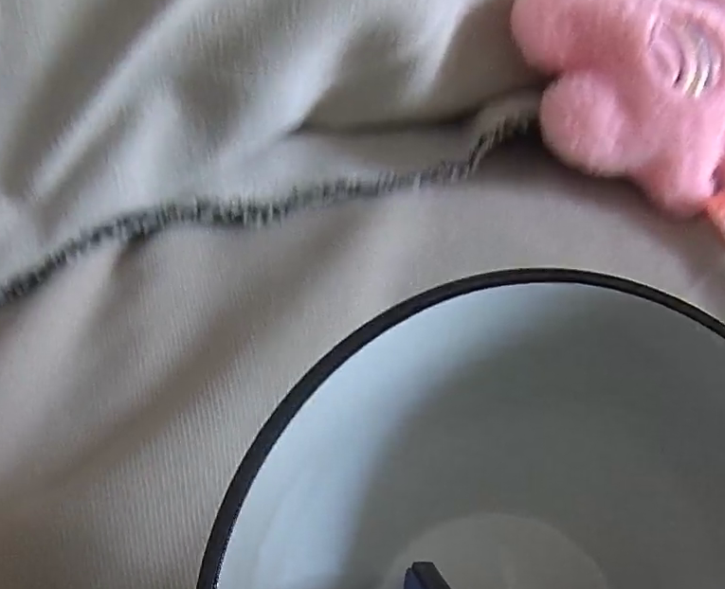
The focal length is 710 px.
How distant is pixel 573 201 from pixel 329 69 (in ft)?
0.454

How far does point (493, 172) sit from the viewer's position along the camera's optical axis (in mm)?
355

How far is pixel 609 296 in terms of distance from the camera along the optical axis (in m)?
0.151

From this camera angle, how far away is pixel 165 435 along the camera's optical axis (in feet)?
0.802

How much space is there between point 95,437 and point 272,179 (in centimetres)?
14.9

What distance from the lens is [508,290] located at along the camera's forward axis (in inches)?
5.85

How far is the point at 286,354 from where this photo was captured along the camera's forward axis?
0.893 ft

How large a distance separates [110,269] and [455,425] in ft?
0.624

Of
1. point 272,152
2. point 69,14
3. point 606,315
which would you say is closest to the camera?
point 606,315

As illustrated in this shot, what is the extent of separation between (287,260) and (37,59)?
136mm

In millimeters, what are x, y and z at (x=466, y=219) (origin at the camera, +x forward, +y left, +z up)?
(333, -49, 36)

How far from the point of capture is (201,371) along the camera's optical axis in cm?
26.3

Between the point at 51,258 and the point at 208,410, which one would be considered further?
the point at 51,258

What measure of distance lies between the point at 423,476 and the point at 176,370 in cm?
13.8

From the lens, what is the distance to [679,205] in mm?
350

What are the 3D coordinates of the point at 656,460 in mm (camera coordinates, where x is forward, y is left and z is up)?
(157, -71, -38)

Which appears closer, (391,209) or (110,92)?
(110,92)

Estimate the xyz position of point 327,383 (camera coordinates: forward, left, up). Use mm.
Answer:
(129, 6, -16)

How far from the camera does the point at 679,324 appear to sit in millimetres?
150

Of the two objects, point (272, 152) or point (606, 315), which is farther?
point (272, 152)

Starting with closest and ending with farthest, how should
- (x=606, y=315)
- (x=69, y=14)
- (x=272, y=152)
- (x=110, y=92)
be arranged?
(x=606, y=315), (x=69, y=14), (x=110, y=92), (x=272, y=152)

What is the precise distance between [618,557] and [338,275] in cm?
17.4

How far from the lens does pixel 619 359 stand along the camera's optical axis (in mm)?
156
